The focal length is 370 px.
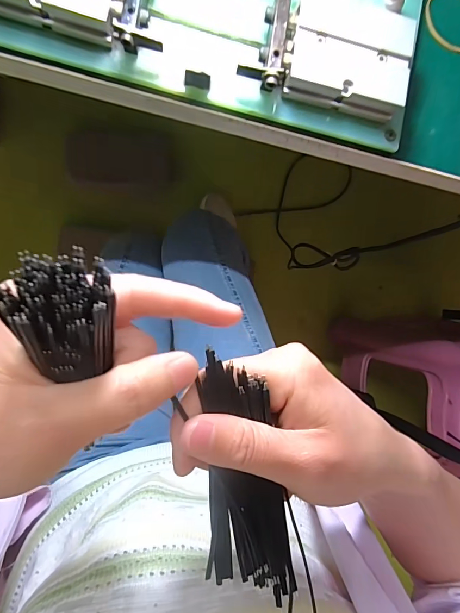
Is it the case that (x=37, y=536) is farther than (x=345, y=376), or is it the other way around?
(x=345, y=376)

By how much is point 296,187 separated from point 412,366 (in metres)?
0.549

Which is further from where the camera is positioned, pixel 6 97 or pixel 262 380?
pixel 6 97

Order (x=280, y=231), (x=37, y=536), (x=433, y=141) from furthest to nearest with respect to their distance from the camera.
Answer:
(x=280, y=231) > (x=37, y=536) > (x=433, y=141)

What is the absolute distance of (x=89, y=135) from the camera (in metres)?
0.964

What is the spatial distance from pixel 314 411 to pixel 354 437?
0.067ft

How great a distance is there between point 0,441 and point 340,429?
4.69 inches

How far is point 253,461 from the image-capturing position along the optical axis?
0.137 metres

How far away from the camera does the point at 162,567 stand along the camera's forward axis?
20.8 centimetres

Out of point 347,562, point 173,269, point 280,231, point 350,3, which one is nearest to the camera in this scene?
point 347,562

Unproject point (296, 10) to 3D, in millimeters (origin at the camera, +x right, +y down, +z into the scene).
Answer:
(40, -174, 233)

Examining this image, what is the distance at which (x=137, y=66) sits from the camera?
237mm

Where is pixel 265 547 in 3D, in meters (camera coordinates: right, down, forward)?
(0.015, 0.102, 0.151)

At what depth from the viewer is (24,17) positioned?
22.2 cm

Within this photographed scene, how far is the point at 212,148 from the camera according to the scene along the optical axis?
1024 millimetres

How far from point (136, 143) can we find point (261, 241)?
41.2 cm

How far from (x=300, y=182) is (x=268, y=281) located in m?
0.271

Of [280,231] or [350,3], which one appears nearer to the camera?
[350,3]

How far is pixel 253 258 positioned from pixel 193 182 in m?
0.272

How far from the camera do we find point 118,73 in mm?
235

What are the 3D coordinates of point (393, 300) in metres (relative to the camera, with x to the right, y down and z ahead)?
(0.456, -0.015, 1.031)

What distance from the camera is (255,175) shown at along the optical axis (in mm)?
1036

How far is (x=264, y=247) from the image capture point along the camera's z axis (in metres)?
1.027
